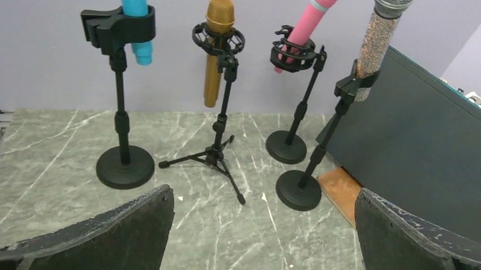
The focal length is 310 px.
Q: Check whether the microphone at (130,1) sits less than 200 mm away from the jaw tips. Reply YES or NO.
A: NO
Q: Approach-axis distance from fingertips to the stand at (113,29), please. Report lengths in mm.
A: 304 mm forward.
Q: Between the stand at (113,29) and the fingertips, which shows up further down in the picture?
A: The fingertips are further down in the picture.
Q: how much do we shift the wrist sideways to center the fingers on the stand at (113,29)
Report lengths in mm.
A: Looks like 213 mm left.
